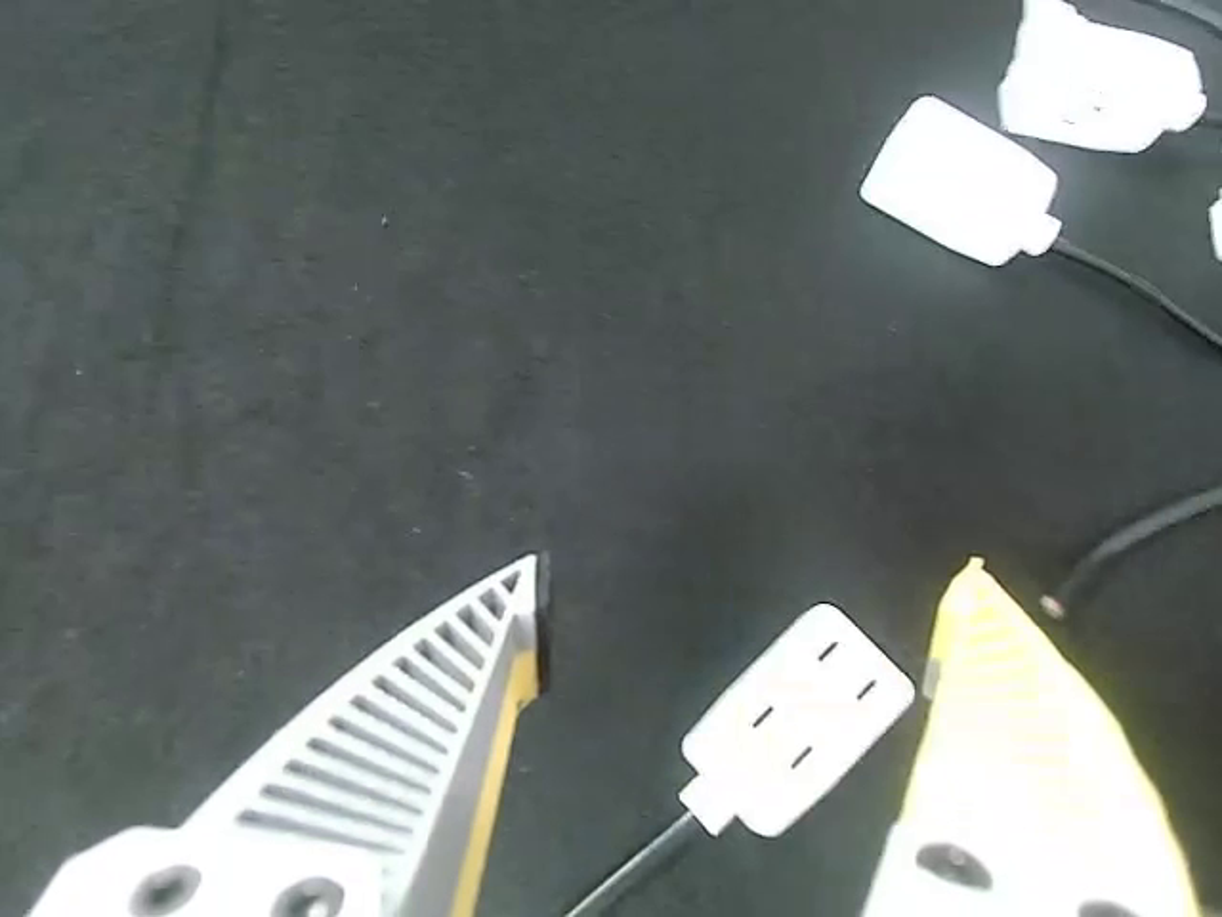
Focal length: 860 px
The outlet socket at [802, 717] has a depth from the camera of 0.228m.
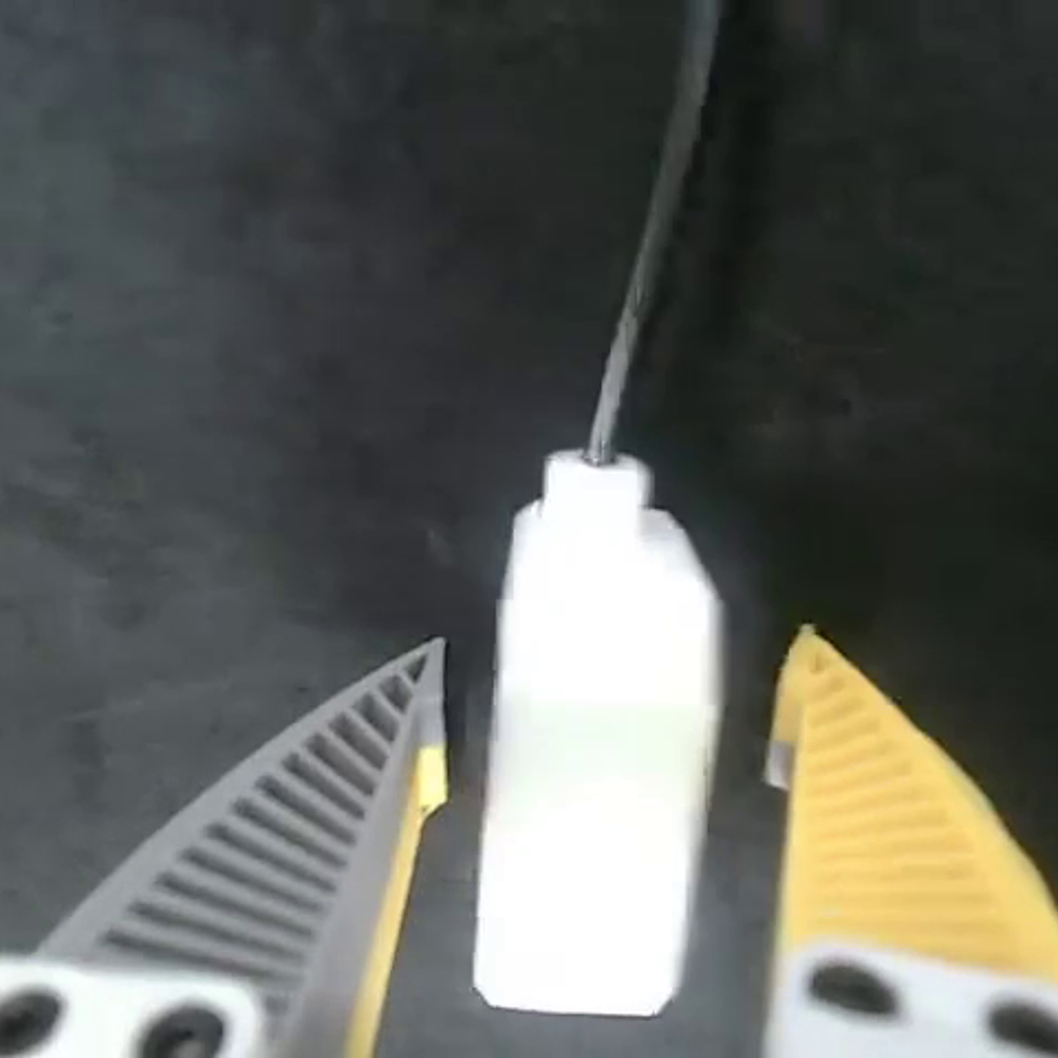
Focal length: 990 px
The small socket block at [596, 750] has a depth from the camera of 0.113m.
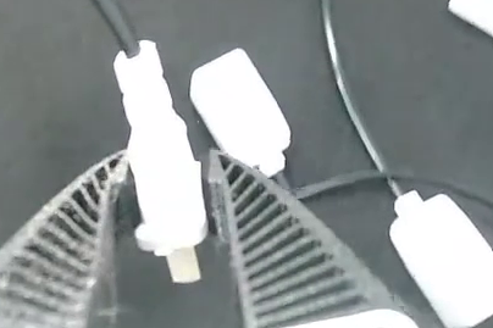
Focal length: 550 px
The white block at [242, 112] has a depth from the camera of 0.247m.
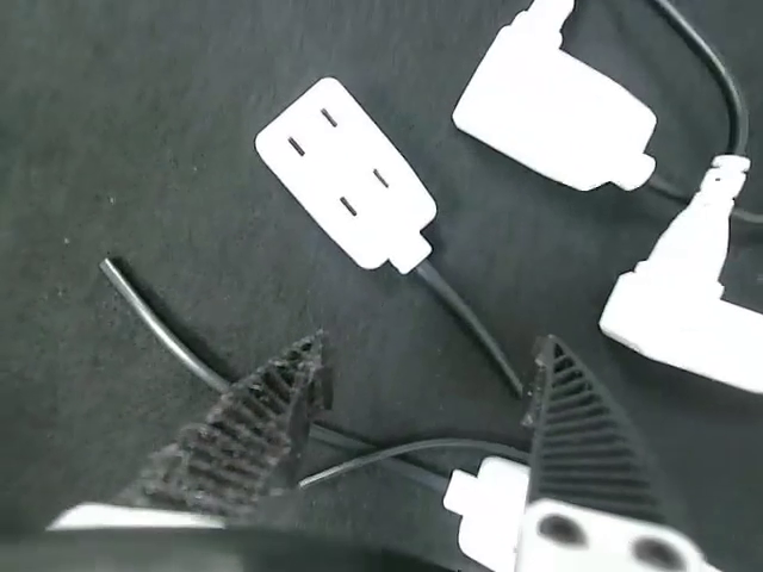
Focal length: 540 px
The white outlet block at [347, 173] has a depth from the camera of 0.148m.
